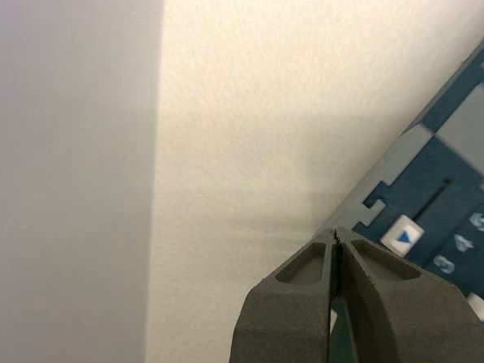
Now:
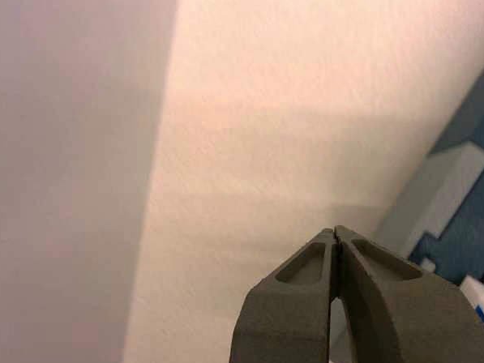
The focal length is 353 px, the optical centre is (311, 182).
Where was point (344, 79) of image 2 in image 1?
[313, 85]
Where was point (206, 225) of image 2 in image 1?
[205, 216]
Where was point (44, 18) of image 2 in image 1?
[56, 49]
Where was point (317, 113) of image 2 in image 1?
[292, 115]
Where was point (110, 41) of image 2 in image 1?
[114, 66]
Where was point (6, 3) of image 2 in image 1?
[23, 39]
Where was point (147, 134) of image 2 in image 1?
[150, 142]
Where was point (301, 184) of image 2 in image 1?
[282, 176]
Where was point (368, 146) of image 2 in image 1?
[336, 140]
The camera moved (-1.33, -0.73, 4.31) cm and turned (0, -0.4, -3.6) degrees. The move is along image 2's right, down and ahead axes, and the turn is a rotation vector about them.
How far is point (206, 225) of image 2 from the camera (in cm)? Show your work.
Same point in image 1: (205, 216)
Lens distortion: small
Corrected for the turn = (205, 216) rotated by (0, 0.4, 3.6) degrees = (206, 209)
Shift in y = 209 - 225 = -16 px
Pixels from centre = 209 - 182 = 27 px
Depth = (focal length × move down - pixels from centre × move ahead) / shift = (353 × (-0.73) - 27 × 4.31) / (-16) = (-257.69 - 116.37) / (-16) = -374.06 / (-16) = 23.4 cm
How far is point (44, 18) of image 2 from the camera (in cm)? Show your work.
Same point in image 1: (56, 49)
Lens distortion: small
Corrected for the turn = (56, 49) rotated by (0, 0.4, 3.6) degrees = (69, 34)
Shift in x = 69 - 44 = 25 px
Pixels from centre = 69 - 311 = -242 px
Depth = (focal length × move right - pixels from centre × move ahead) / shift = (353 × (-1.33) - (-242) × 4.31) / 25 = (-469.49 - (-1043.02)) / 25 = 573.53 / 25 = 22.9 cm
